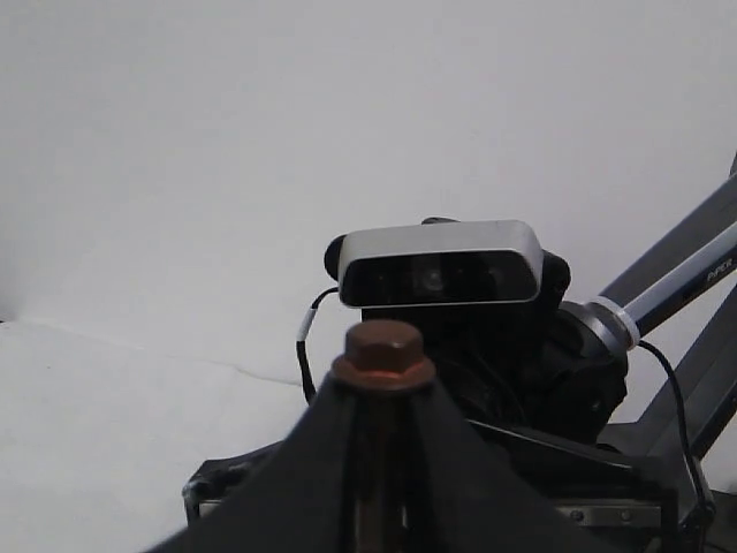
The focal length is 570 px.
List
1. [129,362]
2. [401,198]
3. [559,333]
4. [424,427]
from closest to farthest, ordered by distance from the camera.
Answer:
[424,427]
[559,333]
[401,198]
[129,362]

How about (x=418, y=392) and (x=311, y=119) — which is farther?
(x=311, y=119)

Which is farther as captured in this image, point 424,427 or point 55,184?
point 55,184

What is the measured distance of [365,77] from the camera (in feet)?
1.862

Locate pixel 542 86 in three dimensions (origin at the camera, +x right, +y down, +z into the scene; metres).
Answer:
(0.168, -0.160, 0.554)

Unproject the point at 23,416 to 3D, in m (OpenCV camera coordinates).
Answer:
(-0.335, 0.160, 0.557)

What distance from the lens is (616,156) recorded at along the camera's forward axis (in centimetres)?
57.3

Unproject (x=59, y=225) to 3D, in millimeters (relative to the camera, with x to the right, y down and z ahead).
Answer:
(-359, -31, 664)

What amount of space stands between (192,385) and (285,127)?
32.6cm

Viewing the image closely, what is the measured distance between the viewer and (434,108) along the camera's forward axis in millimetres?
573

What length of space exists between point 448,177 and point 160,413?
398mm

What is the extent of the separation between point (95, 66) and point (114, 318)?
29.9cm

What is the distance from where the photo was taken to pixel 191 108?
0.599 meters

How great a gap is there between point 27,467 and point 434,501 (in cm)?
54.4

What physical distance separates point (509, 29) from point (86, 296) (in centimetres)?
56.8

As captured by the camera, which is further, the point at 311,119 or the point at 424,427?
the point at 311,119

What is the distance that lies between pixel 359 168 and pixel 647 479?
46.3 centimetres

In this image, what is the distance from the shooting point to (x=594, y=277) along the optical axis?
2.033ft

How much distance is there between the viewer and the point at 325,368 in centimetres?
72.1

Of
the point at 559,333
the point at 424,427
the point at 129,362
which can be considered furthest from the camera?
the point at 129,362

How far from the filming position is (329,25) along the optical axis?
55.1cm

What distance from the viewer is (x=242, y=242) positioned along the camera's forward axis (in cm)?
65.3

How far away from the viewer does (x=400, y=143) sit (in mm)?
592
